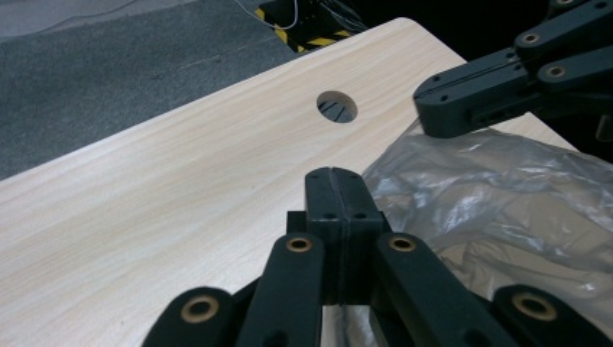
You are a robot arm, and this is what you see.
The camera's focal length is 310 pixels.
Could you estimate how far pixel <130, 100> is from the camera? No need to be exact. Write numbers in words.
one thousand sixty-two millimetres
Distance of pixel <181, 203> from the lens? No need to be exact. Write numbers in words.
two hundred sixty-six millimetres
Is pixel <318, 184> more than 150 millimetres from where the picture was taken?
no
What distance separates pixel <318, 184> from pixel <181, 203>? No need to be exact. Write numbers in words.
one hundred ninety-six millimetres
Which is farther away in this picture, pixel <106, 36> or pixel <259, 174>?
pixel <106, 36>
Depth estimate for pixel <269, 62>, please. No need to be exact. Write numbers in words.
one thousand three hundred ten millimetres
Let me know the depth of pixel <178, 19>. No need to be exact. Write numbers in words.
one thousand three hundred twenty-three millimetres
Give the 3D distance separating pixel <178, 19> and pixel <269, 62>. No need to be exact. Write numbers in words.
four hundred thirty-five millimetres
